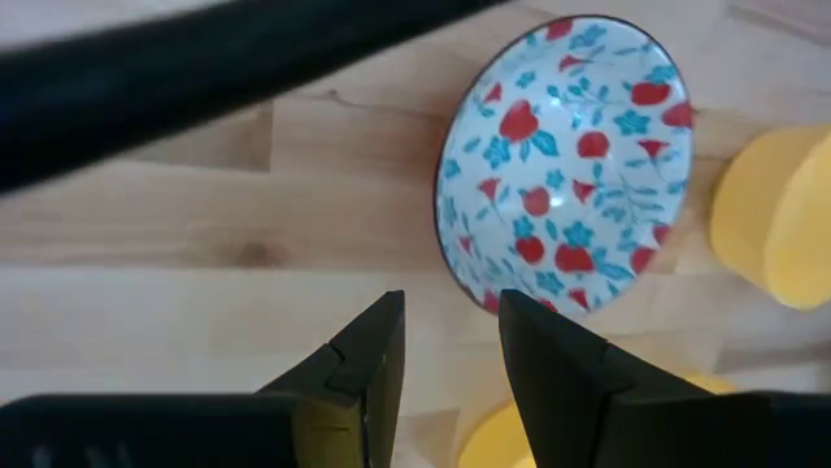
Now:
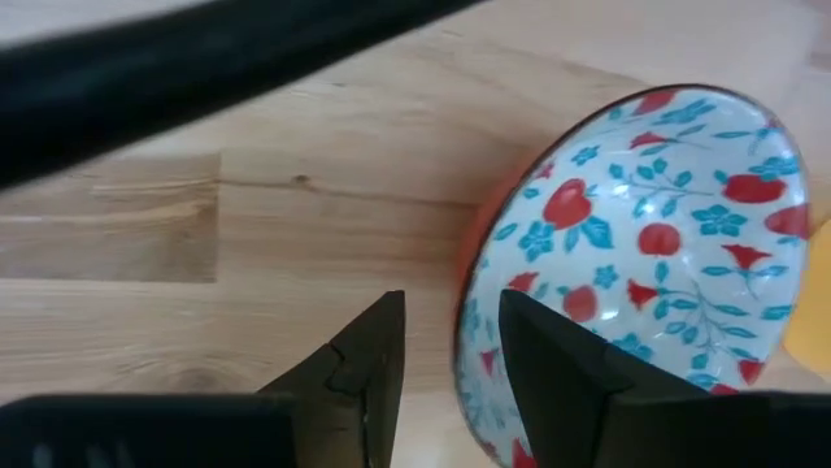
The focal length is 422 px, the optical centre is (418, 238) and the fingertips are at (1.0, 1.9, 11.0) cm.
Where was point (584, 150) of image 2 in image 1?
[524, 75]
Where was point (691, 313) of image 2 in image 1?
[620, 199]
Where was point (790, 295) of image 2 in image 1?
[685, 172]
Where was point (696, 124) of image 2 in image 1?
[598, 45]
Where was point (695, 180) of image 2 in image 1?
[610, 92]
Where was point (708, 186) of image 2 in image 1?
[620, 96]
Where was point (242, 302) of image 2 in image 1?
[288, 189]
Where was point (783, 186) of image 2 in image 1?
[669, 88]
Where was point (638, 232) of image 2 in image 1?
[576, 140]
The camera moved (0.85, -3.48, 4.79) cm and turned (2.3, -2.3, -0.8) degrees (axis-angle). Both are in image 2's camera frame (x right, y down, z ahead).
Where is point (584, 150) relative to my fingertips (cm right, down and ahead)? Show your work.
In image 1: (524, 75)
Lens distortion: small
Without the rotation = (524, 75) rotated by (-2.3, 2.3, 0.8) degrees = (543, 94)
Shift in y = 94 - 150 = -56 px
Pixels from centre = 94 - 238 = -144 px
Depth = (focal length * move down - pixels from centre * move ahead) / shift = (422 * (-3.48) - (-144) * 4.79) / (-56) = (-1468.56 - (-689.76)) / (-56) = -778.8 / (-56) = 13.9 cm
Right of the camera = (x - centre x) * depth / focal length = (584 - 418) * 13.9 / 422 = 5.5 cm
Down from the camera = (y - centre y) * depth / focal length = (150 - 238) * 13.9 / 422 = -2.9 cm
Offset = (right, down, depth) - fingertips = (5.5, -2.9, 13.9) - (1.0, 1.9, 11.0) = (4.5, -4.8, 2.9) cm
Is that point where the fingertips would close? no
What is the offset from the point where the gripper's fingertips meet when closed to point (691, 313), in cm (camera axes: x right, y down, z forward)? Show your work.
In image 1: (620, 199)
Lens distortion: small
Without the rotation = (620, 199) rotated by (-2.3, 2.3, 0.8) degrees = (641, 218)
Shift in y = 218 - 313 = -95 px
Pixels from centre = 218 - 238 = -20 px
Depth = (focal length * move down - pixels from centre * move ahead) / shift = (422 * (-3.48) - (-20) * 4.79) / (-95) = (-1468.56 - (-95.8)) / (-95) = -1372.76 / (-95) = 14.5 cm
Right of the camera = (x - centre x) * depth / focal length = (691 - 418) * 14.5 / 422 = 9.4 cm
Down from the camera = (y - centre y) * depth / focal length = (313 - 238) * 14.5 / 422 = 2.6 cm
Offset = (right, down, depth) - fingertips = (9.4, 2.6, 14.5) - (1.0, 1.9, 11.0) = (8.4, 0.7, 3.5) cm
Is that point where the fingertips would close? no
